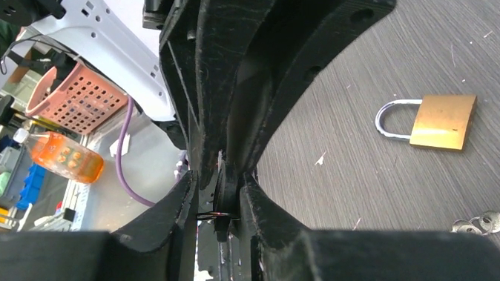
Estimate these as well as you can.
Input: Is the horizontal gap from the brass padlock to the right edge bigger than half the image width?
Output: no
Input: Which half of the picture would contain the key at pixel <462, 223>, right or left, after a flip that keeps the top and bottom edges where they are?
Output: left
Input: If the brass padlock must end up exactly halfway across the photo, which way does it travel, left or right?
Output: left
